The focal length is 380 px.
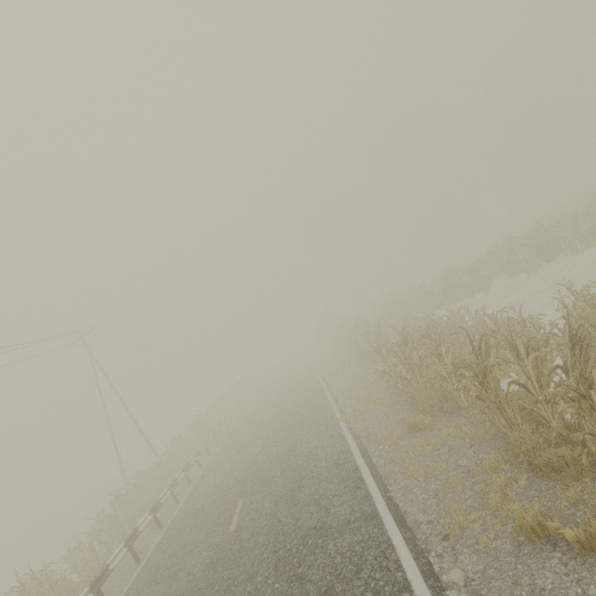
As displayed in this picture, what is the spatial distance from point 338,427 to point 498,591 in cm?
841

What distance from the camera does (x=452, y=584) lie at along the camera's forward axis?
4.59 metres

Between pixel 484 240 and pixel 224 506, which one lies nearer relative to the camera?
pixel 224 506

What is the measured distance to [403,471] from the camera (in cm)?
788

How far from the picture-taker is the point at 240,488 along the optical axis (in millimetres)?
11726

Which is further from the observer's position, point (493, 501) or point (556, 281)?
point (556, 281)

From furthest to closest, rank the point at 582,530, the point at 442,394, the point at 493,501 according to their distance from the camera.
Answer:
1. the point at 442,394
2. the point at 493,501
3. the point at 582,530

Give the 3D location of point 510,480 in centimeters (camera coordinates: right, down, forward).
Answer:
(322, 281, 591)

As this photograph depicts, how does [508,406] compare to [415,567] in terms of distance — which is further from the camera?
[508,406]

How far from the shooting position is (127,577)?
1069cm

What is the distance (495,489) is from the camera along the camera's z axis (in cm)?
577

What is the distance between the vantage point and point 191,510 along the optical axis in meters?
12.7

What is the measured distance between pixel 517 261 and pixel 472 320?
25.2 ft

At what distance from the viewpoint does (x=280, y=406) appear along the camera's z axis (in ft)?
71.3

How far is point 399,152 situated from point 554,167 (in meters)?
16.4

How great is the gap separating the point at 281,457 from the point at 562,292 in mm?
12875

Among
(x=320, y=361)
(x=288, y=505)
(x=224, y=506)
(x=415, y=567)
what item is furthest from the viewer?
(x=320, y=361)

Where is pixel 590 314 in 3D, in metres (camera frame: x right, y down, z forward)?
(6.73, 0.44, 9.38)

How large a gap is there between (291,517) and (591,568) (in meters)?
5.54
